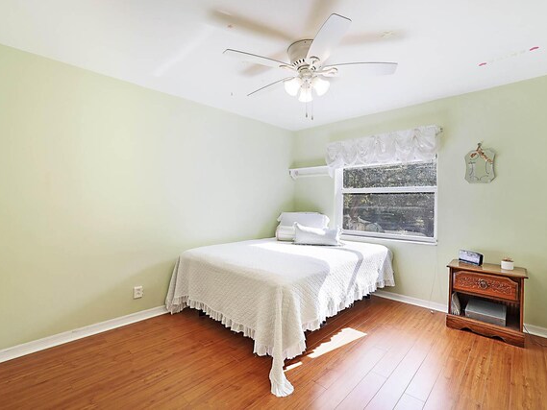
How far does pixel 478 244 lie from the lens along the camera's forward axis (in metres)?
2.78

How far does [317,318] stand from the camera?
6.89 feet

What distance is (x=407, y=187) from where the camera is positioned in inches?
131

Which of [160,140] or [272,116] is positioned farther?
[272,116]

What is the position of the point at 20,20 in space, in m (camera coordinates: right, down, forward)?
(-1.64, -1.20, 1.71)

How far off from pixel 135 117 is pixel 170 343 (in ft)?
7.01

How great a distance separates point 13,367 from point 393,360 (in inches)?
109

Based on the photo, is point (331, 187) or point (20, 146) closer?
point (20, 146)

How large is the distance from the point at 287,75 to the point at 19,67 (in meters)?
2.13

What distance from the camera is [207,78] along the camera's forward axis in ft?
8.18

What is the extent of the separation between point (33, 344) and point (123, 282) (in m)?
0.75

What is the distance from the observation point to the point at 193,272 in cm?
267

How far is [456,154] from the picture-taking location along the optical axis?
291cm

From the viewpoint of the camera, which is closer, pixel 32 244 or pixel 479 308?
pixel 32 244

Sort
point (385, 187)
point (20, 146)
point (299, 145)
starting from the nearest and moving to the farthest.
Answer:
1. point (20, 146)
2. point (385, 187)
3. point (299, 145)

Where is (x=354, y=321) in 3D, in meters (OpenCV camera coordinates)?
(0.82, 1.18, 2.75)

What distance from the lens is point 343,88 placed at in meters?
2.74

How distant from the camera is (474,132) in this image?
2.80 metres

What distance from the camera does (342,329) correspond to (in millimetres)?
2557

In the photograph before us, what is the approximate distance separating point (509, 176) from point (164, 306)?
369 centimetres

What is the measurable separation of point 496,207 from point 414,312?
135 cm

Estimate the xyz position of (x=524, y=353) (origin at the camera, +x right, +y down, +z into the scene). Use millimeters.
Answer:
(1996, 1186, 2174)

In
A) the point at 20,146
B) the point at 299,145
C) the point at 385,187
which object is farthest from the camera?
the point at 299,145
